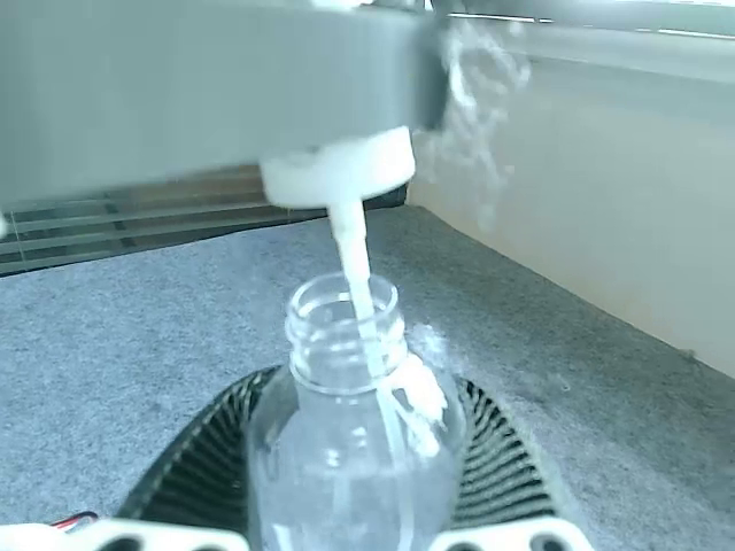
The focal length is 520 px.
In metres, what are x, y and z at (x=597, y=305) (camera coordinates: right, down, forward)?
(0.242, 0.034, 0.578)

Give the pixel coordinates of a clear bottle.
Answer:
[350, 458]

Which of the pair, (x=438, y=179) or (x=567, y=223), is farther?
(x=438, y=179)

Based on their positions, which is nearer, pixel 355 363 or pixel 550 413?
pixel 355 363

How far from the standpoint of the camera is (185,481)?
3.39 inches

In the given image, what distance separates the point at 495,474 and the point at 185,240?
702 millimetres

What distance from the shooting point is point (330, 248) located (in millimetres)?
679

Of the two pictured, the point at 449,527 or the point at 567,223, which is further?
the point at 567,223

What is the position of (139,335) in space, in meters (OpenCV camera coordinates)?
(-0.221, 0.055, 0.476)

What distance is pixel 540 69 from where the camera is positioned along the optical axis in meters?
0.585

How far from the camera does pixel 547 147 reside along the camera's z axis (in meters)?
0.597

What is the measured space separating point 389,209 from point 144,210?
35.8 centimetres

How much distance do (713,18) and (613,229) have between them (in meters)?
0.206

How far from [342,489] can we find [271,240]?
0.614 metres

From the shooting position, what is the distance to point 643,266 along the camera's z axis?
523mm

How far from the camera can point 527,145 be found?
62.0 cm

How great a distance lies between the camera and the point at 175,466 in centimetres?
8.7

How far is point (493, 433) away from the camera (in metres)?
0.098
